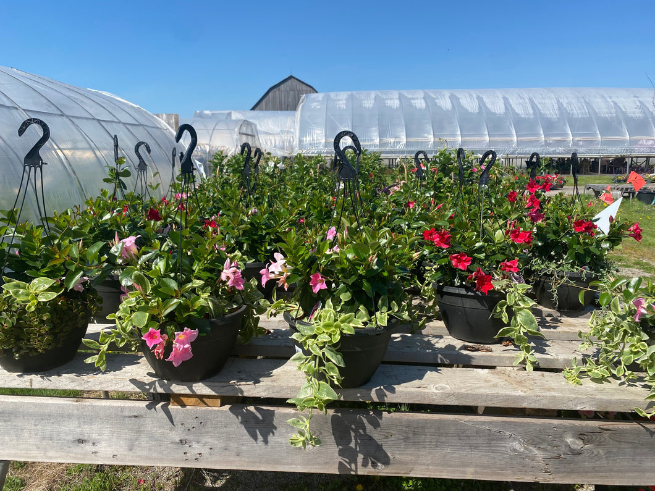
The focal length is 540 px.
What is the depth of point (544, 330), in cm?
140.0
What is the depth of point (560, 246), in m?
1.50
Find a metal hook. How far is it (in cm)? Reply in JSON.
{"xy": [190, 149], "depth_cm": 120.6}
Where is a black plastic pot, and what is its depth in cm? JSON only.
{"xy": [358, 351], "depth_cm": 120.9}
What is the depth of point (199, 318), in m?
1.21
